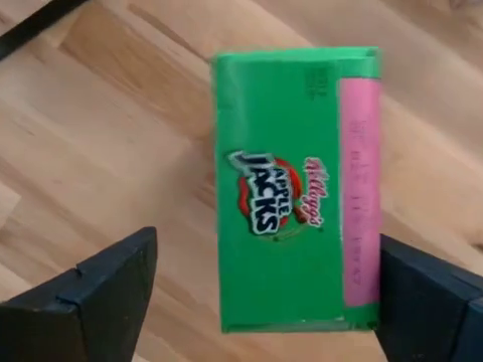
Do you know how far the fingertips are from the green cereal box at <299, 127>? 4.5 centimeters
